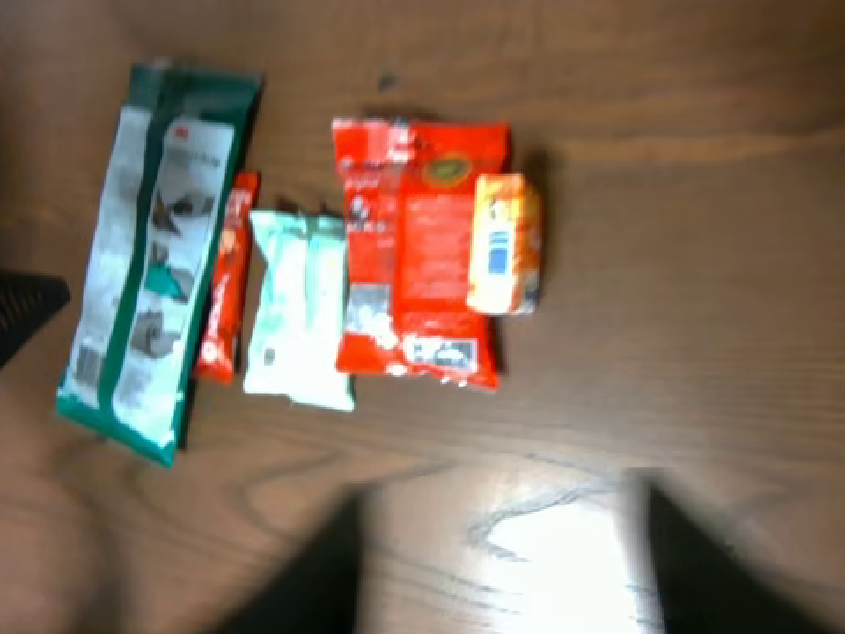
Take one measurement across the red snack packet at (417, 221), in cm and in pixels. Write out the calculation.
Physical span ≈ 15.7 cm
Opposite edges: (413, 373), (421, 121)
Span in the image = √((421 - 413)² + (373 - 121)²) = 252 px
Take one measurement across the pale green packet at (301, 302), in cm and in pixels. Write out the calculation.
Physical span ≈ 12.6 cm
Opposite edges: (298, 402), (305, 217)
Span in the image = √((305 - 298)² + (402 - 217)²) = 185 px
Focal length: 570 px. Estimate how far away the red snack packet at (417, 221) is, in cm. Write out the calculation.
Depth = focal length · physical span / span in the image = 570 · 15.7 / 252 = 35.5 cm
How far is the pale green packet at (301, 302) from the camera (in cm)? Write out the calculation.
Depth = focal length · physical span / span in the image = 570 · 12.6 / 185 = 38.8 cm
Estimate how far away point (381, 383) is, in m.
0.385
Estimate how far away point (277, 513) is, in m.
0.413
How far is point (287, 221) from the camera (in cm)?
39.0
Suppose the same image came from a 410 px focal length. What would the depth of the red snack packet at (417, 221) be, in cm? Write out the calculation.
Depth = focal length · physical span / span in the image = 410 · 15.7 / 252 = 25.5 cm
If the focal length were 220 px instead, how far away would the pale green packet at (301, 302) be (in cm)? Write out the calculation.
Depth = focal length · physical span / span in the image = 220 · 12.6 / 185 = 15.0 cm
